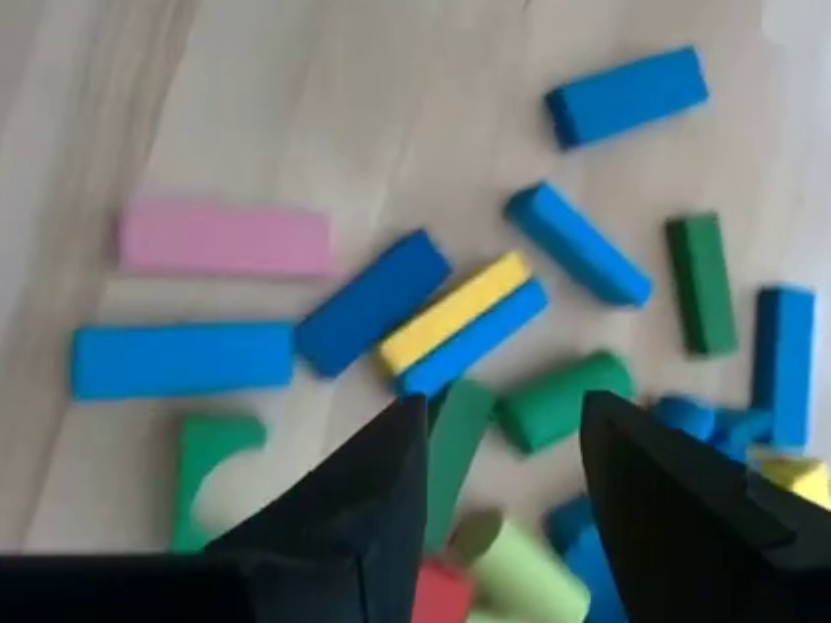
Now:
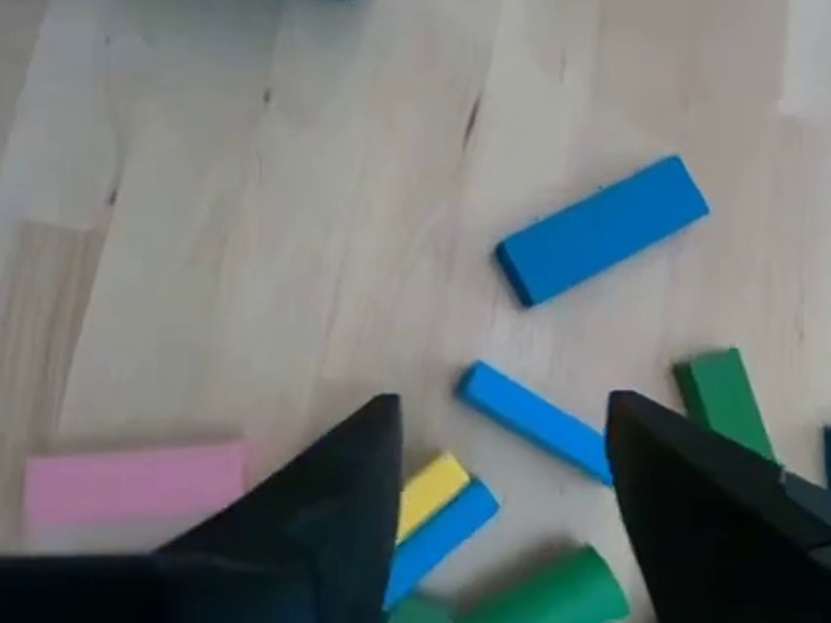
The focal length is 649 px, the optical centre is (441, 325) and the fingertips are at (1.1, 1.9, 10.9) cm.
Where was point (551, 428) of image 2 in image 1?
[591, 247]
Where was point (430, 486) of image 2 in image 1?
[497, 279]
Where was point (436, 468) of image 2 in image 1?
[503, 265]
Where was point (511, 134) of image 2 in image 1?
out of view
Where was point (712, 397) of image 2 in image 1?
[701, 245]
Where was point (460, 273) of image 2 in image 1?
[518, 108]
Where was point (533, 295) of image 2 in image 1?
[578, 136]
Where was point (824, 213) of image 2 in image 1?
[782, 120]
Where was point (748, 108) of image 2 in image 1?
[742, 22]
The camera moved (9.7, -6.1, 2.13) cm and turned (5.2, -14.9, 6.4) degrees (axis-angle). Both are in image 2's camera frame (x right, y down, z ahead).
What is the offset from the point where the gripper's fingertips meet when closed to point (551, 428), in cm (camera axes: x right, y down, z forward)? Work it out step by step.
Same point in image 1: (591, 247)
Lens distortion: small
With the camera's turn undone = (591, 247) rotated by (-5.2, 14.9, -6.4) degrees = (775, 274)
Disparity in x = 775 - 551 = 224 px
Pixels from centre = 775 - 441 = 334 px
Depth = (focal length · move right - pixels from centre · move ahead) / disparity = (649 · 9.7 - 334 · 2.13) / 224 = (6295.3 - 711.42) / 224 = 5583.88 / 224 = 24.9 cm
Right of the camera = (x - centre x) · depth / focal length = (551 - 441) · 24.9 / 649 = 4.2 cm
Down from the camera = (y - centre y) · depth / focal length = (428 - 325) · 24.9 / 649 = 4.0 cm
Offset = (right, down, depth) - fingertips = (4.2, 4.0, 24.9) - (1.1, 1.9, 10.9) = (3.1, 2.1, 14.0) cm
Would closing now pinch that exact spot? no
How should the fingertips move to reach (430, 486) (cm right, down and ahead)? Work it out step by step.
Same point in image 1: (497, 279)
Lens distortion: small
With the camera's turn undone = (497, 279) rotated by (-5.2, 14.9, -6.4) degrees = (672, 321)
Disparity in x = 672 - 430 = 242 px
Pixels from centre = 672 - 441 = 231 px
Depth = (focal length · move right - pixels from centre · move ahead) / disparity = (649 · 9.7 - 231 · 2.13) / 242 = (6295.3 - 492.03) / 242 = 5803.27 / 242 = 24.0 cm
Right of the camera = (x - centre x) · depth / focal length = (430 - 441) · 24.0 / 649 = -0.4 cm
Down from the camera = (y - centre y) · depth / focal length = (486 - 325) · 24.0 / 649 = 6.0 cm
Offset = (right, down, depth) - fingertips = (-0.4, 6.0, 24.0) - (1.1, 1.9, 10.9) = (-1.5, 4.1, 13.1) cm
Would closing now pinch that exact spot? no
